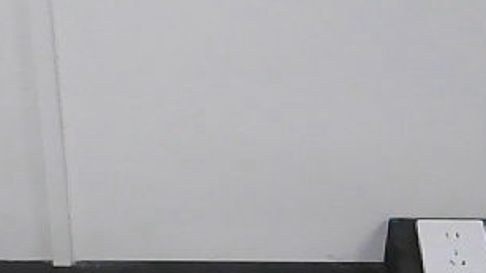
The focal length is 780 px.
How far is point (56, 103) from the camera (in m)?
0.953
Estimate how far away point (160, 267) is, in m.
1.048
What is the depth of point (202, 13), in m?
0.913
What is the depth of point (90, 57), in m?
0.939
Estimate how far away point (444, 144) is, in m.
0.976
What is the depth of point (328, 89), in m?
0.946
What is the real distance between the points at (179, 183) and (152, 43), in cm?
18.6
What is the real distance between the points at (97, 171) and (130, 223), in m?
0.087
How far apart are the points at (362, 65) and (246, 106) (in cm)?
14.7
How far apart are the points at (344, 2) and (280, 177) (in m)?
0.232
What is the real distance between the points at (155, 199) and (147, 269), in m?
0.098
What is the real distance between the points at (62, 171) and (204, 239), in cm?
20.8
